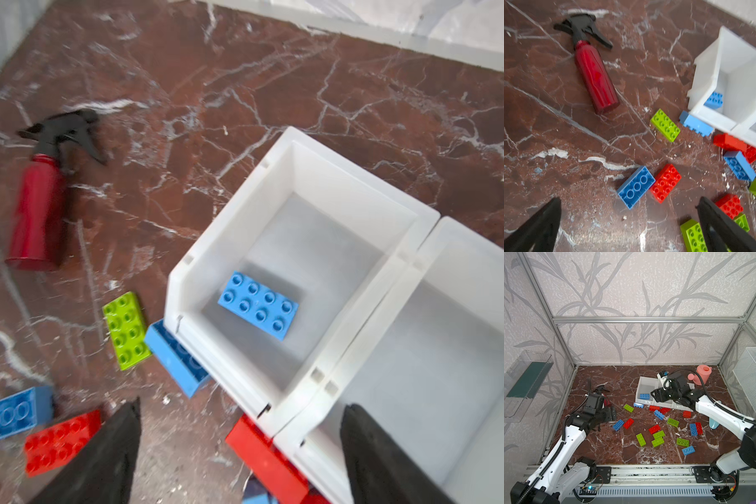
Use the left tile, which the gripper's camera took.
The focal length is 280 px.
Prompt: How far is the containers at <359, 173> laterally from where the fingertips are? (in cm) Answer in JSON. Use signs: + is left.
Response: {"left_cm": -8.8}

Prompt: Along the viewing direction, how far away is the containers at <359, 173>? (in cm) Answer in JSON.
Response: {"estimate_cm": 19.8}

